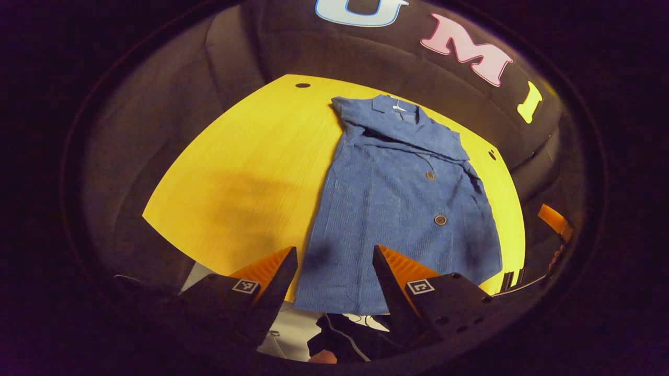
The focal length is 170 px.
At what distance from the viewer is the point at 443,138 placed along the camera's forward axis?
0.370m

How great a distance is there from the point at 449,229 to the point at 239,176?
15.12 inches

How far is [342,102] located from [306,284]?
46.0cm

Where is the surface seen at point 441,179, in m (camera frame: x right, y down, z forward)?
(0.230, -0.032, 0.305)

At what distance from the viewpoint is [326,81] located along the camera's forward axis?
518 mm

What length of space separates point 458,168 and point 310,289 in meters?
0.421

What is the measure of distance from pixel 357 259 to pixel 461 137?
620mm

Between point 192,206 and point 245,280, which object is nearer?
point 245,280

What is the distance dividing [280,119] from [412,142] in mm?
316

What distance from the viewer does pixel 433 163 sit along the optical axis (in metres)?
0.329

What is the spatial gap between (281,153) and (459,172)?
15.93 inches

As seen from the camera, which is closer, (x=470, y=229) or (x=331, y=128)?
(x=470, y=229)

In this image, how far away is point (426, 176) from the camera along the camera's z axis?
0.977ft

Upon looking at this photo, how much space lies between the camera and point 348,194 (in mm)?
255

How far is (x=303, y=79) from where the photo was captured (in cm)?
51.7

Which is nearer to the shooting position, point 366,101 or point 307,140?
point 307,140

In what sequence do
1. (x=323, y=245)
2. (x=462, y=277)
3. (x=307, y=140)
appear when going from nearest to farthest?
(x=462, y=277)
(x=323, y=245)
(x=307, y=140)

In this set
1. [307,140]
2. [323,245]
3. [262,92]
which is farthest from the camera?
[262,92]

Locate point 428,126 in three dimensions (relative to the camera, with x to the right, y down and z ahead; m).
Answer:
(0.283, -0.229, 0.412)

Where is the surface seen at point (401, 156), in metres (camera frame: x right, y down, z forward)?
(0.137, -0.084, 0.319)

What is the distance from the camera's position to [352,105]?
0.375 metres

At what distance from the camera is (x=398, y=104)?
1.575ft

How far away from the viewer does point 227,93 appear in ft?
1.711
